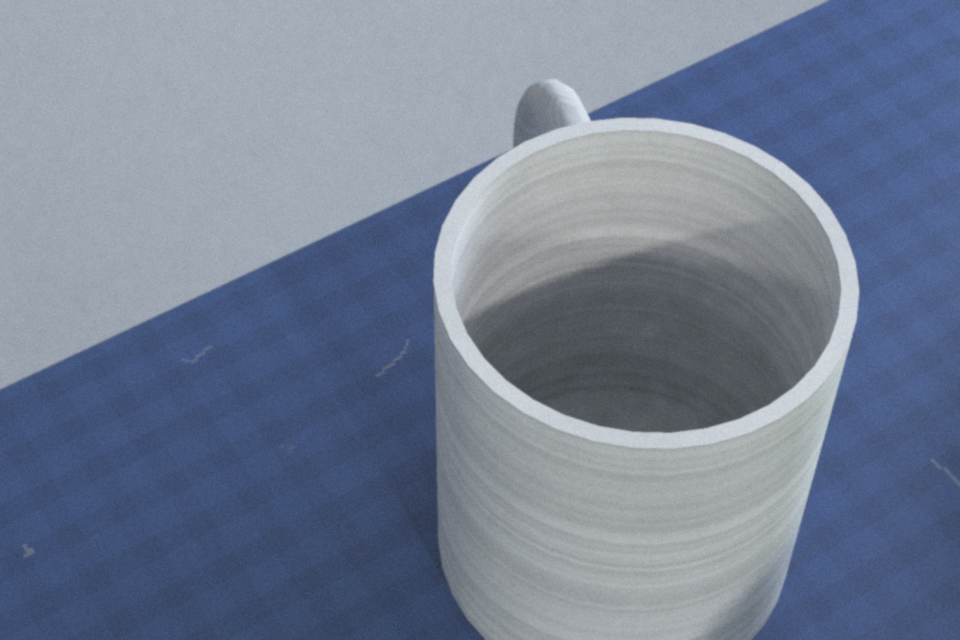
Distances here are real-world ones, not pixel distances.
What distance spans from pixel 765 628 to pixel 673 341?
6.1cm

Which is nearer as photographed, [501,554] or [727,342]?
[501,554]

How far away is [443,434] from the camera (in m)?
0.34

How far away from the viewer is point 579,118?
1.164 ft

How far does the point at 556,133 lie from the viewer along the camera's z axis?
0.34 m

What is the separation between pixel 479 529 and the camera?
34.2 centimetres

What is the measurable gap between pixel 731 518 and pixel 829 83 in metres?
0.18

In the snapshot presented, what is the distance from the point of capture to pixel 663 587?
0.33 meters

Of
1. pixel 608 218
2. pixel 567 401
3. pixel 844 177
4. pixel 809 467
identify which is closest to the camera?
pixel 809 467

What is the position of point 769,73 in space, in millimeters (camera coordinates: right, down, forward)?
(73, -62, 469)

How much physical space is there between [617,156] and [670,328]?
0.05 metres

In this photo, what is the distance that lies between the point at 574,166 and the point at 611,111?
120 millimetres

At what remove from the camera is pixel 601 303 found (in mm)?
379

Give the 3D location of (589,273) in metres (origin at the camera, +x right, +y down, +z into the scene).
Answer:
(0.022, -0.009, 0.371)

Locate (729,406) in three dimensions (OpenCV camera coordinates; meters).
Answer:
(0.052, 0.018, 0.390)

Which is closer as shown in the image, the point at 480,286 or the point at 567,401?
the point at 480,286

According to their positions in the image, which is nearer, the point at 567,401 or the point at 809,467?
the point at 809,467

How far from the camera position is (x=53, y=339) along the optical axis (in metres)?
1.39

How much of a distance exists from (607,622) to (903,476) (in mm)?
88

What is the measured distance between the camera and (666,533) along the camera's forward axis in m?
0.32

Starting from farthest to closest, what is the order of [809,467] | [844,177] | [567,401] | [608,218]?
[844,177], [567,401], [608,218], [809,467]

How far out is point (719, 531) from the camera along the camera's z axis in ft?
1.06
